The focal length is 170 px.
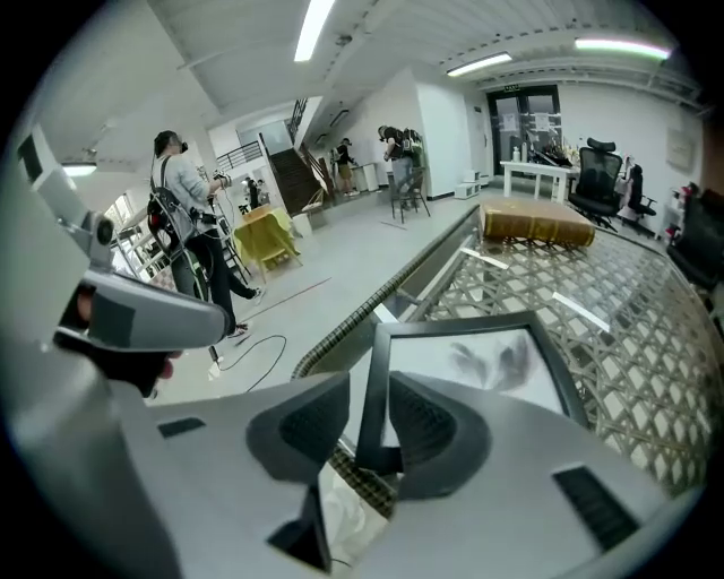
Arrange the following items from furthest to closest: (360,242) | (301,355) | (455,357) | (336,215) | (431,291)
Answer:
(336,215) > (360,242) > (301,355) > (431,291) > (455,357)

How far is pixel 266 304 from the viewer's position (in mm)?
1565

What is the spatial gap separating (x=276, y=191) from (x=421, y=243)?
4737 millimetres

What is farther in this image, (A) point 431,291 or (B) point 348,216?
(B) point 348,216

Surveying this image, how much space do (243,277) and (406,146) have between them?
3.149 m

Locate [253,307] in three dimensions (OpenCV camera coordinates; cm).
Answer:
(-119.3, 18.7, 159.5)

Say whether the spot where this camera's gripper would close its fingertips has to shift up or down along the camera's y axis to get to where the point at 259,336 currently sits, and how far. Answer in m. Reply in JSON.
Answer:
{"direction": "down", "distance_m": 0.332}

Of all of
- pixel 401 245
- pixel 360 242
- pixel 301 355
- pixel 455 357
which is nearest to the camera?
pixel 455 357

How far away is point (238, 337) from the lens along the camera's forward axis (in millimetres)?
1283

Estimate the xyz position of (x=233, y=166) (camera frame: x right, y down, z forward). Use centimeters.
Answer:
(-567.9, -516.3, 521.0)

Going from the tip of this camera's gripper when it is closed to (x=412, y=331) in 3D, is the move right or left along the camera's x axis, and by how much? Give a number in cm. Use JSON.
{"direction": "right", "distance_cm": 4.1}

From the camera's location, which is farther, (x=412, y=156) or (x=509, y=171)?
(x=412, y=156)

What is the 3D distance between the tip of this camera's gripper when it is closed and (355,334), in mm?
70

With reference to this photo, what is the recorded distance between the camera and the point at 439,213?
2.465m

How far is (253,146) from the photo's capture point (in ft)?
17.035

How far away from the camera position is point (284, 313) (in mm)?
1381

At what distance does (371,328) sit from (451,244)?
0.216 meters

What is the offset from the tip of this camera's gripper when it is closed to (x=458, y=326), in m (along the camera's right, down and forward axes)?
(0.078, -0.024, 0.018)

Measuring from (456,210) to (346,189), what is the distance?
3239 millimetres

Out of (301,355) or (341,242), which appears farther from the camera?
(341,242)

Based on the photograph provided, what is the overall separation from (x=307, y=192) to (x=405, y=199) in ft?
13.694

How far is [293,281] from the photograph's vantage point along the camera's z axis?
5.893 feet

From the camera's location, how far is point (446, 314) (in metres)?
0.173

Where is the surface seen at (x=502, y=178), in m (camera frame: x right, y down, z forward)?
(3.576, -2.960, 3.398)

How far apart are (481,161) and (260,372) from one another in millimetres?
5638

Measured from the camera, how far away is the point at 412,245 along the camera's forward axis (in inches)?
69.80

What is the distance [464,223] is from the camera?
1.114 ft
